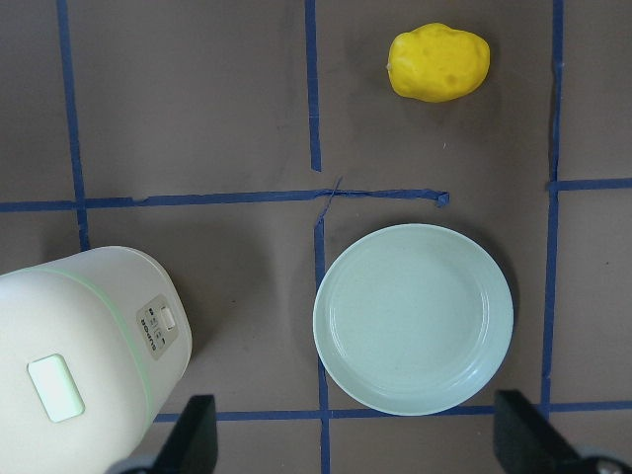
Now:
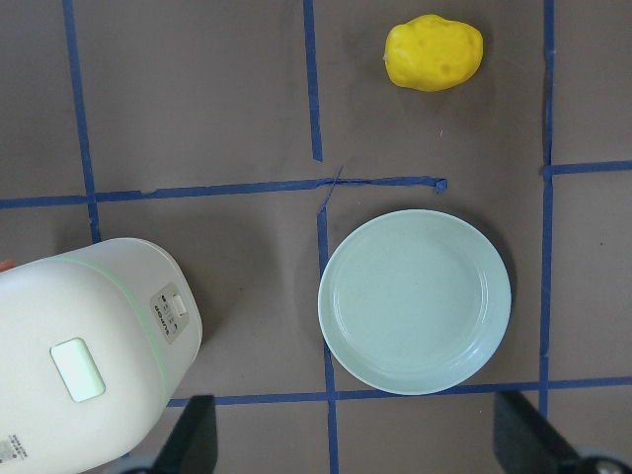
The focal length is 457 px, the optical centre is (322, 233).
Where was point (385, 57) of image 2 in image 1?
[388, 66]
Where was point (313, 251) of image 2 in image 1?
[309, 264]
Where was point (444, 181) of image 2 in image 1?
[446, 194]
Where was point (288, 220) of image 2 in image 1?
[284, 231]
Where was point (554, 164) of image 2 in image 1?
[560, 180]
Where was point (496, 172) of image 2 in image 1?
[500, 187]
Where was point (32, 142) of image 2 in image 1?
[21, 145]
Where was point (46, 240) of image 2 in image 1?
[33, 246]
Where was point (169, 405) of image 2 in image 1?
[156, 420]
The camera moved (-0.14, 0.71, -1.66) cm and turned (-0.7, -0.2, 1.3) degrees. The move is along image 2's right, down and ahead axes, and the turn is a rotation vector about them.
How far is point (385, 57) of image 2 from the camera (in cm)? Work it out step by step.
Match in image 1: (388, 66)
Lens distortion: small
Corrected for the turn = (388, 66) rotated by (0.7, 0.2, -1.3) degrees = (386, 58)
Disparity in x = 386 - 385 = 1 px, too small to triangulate
Estimated depth ≈ 42.8 cm
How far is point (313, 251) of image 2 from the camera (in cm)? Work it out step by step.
Match in image 1: (309, 264)
Lens distortion: small
Corrected for the turn = (309, 264) rotated by (0.7, 0.2, -1.3) degrees = (311, 259)
Disparity in y = 259 - 251 = 8 px, too small to triangulate
Estimated depth ≈ 49.3 cm
